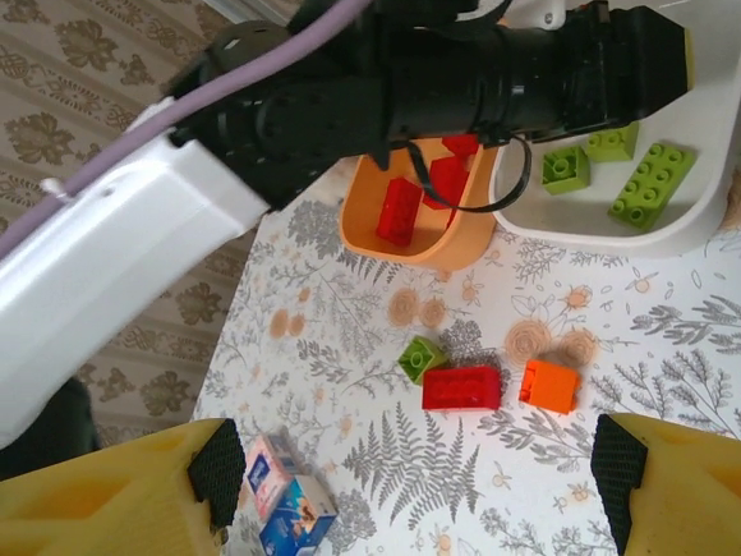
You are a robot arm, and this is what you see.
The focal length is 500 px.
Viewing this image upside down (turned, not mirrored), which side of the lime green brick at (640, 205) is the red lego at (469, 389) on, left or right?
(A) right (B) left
(A) right

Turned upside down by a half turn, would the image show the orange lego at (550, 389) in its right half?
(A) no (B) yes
(A) no

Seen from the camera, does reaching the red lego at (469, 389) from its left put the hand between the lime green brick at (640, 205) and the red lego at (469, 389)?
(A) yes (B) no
(B) no

